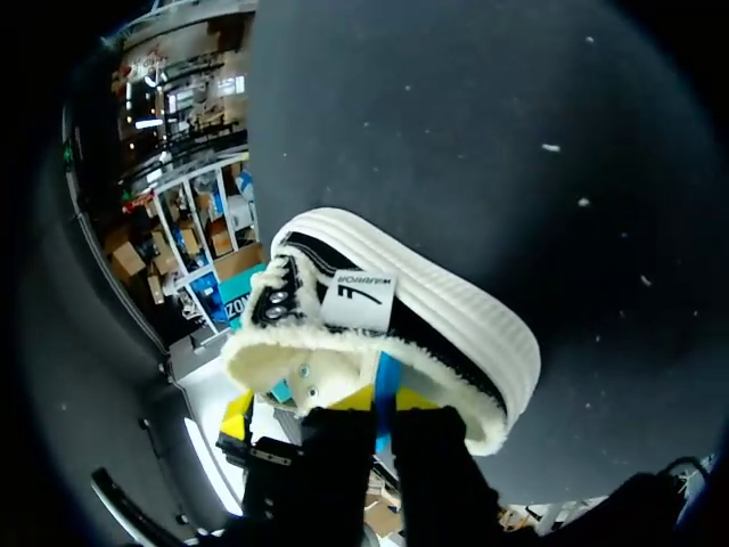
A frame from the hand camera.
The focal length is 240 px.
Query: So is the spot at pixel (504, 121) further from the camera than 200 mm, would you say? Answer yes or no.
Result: No
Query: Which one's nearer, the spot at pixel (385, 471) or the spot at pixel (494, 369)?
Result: That would be the spot at pixel (494, 369).
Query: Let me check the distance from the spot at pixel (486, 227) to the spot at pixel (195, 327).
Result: Around 4571 mm, point to point.
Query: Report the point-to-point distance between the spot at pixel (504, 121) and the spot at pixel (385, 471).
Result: Looks like 1435 mm.
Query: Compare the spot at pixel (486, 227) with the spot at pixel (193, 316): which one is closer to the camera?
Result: The spot at pixel (486, 227) is closer.
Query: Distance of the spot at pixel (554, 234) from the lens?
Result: Approximately 74 mm.
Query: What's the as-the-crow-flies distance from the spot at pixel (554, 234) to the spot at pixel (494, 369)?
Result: Around 61 mm.
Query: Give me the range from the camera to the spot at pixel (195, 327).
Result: Close to 3220 mm.
